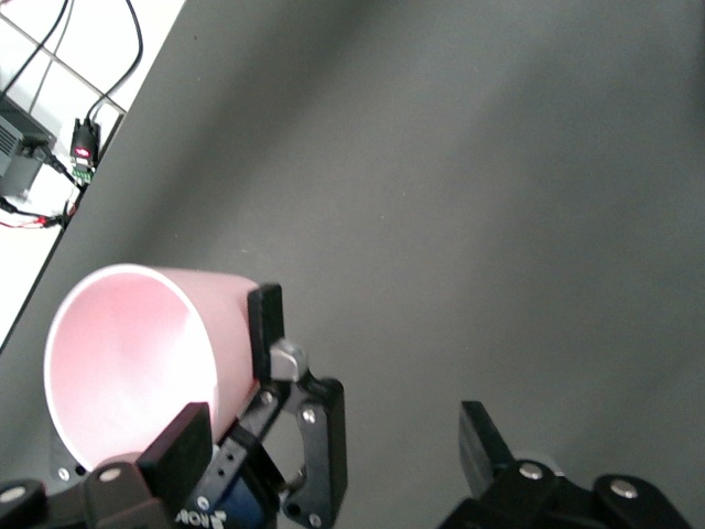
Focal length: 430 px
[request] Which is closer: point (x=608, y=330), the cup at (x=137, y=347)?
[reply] The cup at (x=137, y=347)
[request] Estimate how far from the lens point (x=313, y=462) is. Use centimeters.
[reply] About 16.7 cm
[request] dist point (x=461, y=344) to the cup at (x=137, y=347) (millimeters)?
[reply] About 489 mm
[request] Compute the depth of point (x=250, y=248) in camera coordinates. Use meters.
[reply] About 0.620 m
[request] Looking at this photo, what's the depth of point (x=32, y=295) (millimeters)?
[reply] About 700 mm
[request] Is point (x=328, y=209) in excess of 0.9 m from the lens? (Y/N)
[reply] N
